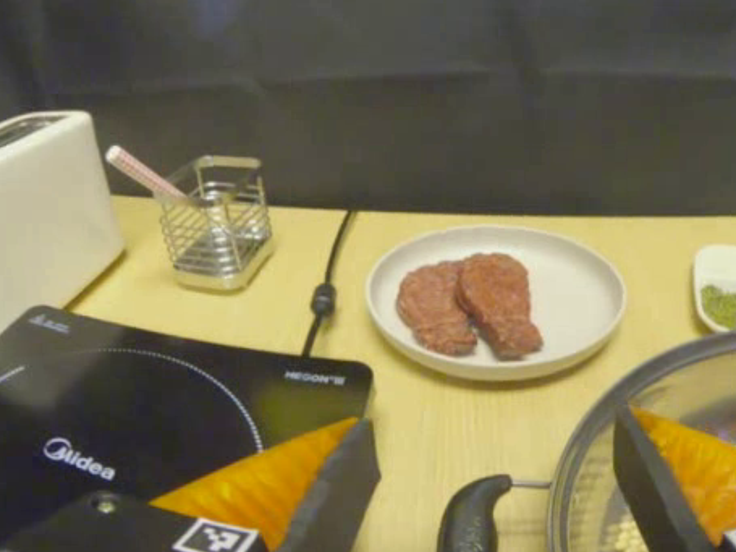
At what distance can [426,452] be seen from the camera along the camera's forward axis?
317 millimetres

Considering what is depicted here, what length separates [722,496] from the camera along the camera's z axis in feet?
0.30

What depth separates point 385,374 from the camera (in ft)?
1.26

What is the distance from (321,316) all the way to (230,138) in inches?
13.49

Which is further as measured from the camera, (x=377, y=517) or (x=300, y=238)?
(x=300, y=238)

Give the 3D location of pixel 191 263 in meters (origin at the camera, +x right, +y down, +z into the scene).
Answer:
(-0.177, -0.007, 0.500)

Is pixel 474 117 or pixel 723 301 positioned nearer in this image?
pixel 723 301

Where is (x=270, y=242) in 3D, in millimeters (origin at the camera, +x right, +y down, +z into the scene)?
(-108, -39, 565)

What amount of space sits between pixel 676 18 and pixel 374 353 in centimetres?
52.5

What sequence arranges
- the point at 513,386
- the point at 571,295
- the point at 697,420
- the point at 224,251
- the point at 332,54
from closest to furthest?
1. the point at 697,420
2. the point at 513,386
3. the point at 571,295
4. the point at 224,251
5. the point at 332,54

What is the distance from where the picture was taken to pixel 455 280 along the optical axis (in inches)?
18.25

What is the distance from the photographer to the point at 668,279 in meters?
0.45

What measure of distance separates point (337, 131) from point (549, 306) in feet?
1.16

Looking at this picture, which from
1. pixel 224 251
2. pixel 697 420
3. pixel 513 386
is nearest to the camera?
pixel 697 420

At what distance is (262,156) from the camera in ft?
2.13

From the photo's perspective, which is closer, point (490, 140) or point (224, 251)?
point (224, 251)

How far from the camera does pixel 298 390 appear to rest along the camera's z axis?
0.30 meters

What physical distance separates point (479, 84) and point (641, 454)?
52.9cm

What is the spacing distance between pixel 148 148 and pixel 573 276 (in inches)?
23.05

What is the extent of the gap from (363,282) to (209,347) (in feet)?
0.69

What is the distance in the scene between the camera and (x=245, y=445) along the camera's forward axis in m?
0.26

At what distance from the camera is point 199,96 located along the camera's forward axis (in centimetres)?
61.5

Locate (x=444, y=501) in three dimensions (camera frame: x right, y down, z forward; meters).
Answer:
(0.035, 0.154, 0.282)
